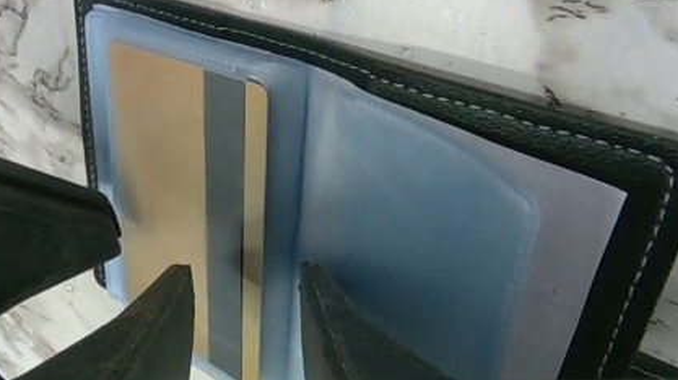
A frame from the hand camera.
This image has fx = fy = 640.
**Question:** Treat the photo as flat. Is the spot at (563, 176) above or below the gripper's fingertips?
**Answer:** Above.

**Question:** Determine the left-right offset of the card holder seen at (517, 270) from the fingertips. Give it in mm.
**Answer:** Right 50 mm.

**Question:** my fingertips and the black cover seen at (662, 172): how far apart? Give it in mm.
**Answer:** 87 mm.

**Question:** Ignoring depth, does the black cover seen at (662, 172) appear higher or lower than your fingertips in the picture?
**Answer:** Higher.

